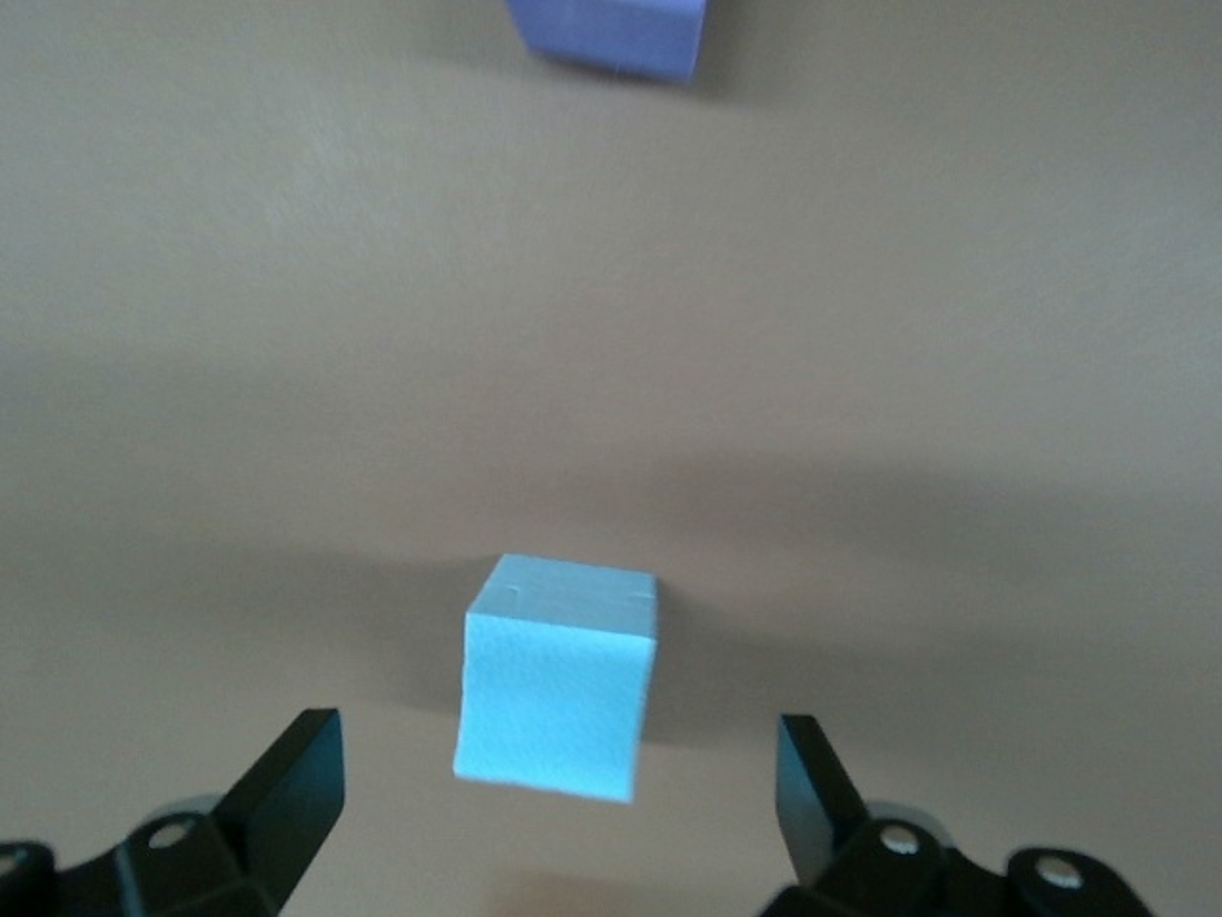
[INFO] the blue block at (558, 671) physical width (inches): 2
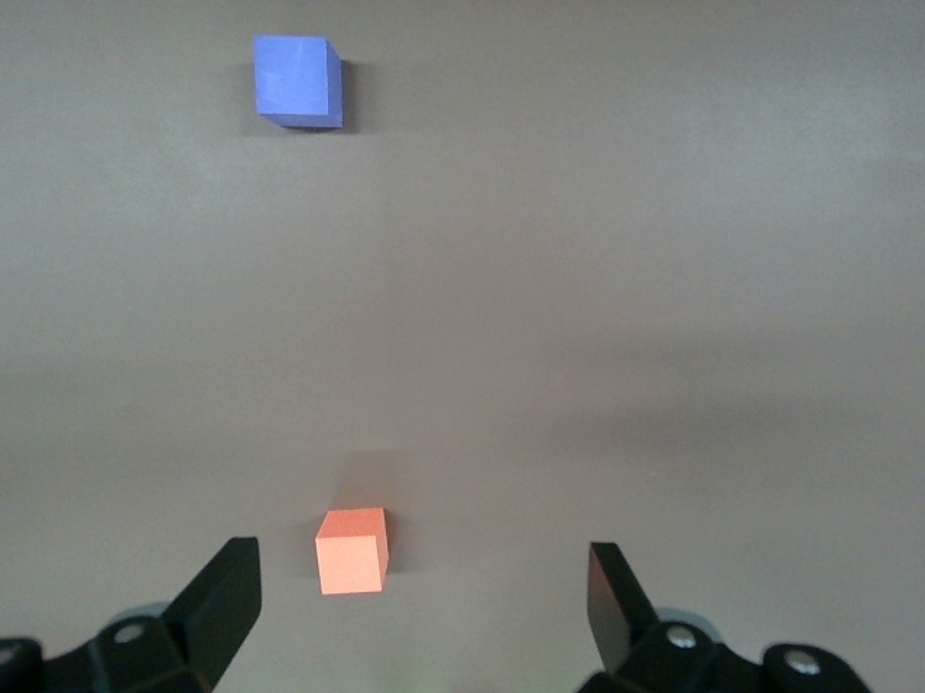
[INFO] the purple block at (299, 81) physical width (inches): 3
